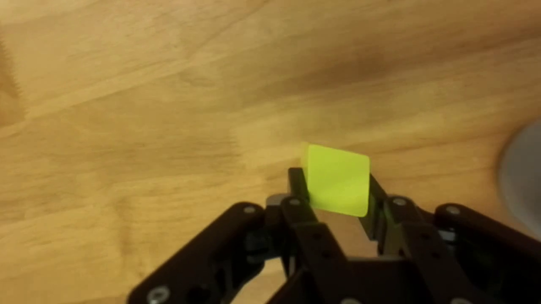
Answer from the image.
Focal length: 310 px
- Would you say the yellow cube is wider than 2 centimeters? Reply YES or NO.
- YES
